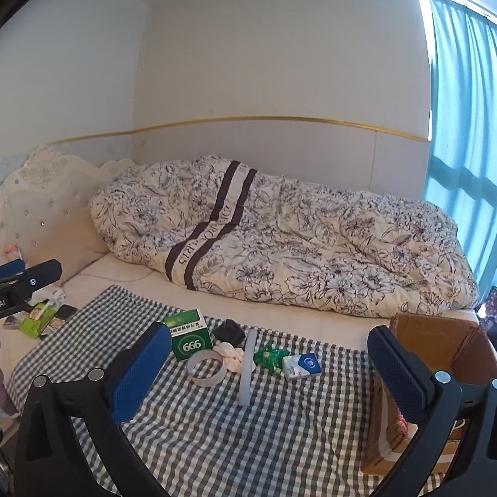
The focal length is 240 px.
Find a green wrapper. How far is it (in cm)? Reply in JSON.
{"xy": [269, 357], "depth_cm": 46.9}
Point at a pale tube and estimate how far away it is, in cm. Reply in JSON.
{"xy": [247, 369], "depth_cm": 44.2}
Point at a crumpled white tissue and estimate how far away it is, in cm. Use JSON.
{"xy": [230, 353], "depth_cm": 46.5}
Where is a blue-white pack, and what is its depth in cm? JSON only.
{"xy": [302, 365], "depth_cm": 45.2}
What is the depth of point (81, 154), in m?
1.073
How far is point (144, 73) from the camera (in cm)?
122.0
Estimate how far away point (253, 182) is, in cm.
106.0
